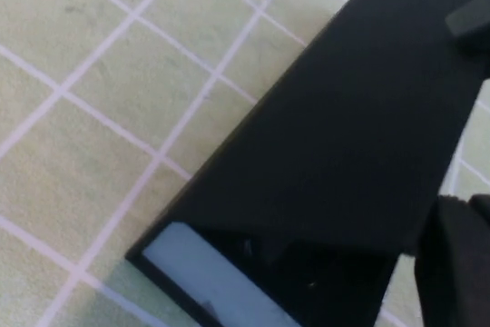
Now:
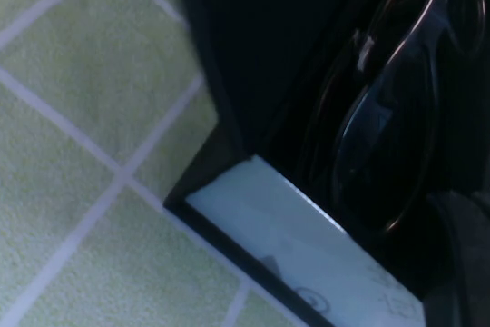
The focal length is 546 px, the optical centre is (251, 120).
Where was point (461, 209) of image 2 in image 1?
on the gripper
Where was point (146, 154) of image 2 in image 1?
[96, 252]
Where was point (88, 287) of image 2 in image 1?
out of view
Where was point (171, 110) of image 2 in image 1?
[116, 212]
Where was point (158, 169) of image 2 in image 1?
[106, 263]
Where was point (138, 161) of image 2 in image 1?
[89, 259]
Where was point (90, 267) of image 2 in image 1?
out of view
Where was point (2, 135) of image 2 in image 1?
out of view
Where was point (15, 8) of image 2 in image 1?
out of view
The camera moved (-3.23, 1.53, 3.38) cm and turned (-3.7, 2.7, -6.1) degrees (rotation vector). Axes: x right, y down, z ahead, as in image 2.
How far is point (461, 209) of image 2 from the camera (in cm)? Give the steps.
In image 1: it moves with the camera, so can't triangulate
Depth by eye ≈ 10.4 cm
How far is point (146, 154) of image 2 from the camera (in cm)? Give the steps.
In image 1: (96, 252)
Lens distortion: small
With the camera's turn undone = (96, 252) rotated by (3.7, -2.7, 6.1) degrees = (59, 198)
Parallax in x = 59 - 146 = -87 px
Pixels from centre = 59 - 251 = -192 px
Depth = (focal length · move right - pixels from centre · move ahead) / parallax = (546 · (-3.23) - (-192) · 3.38) / (-87) = (-1763.58 - (-648.96)) / (-87) = -1114.62 / (-87) = 12.8 cm
